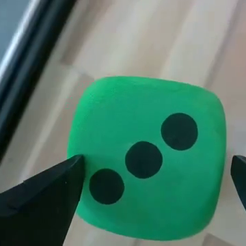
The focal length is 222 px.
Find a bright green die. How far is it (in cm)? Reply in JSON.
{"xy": [148, 158], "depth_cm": 10.6}
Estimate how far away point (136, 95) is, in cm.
10.7
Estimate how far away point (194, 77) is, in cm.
17.7
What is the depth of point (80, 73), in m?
0.184
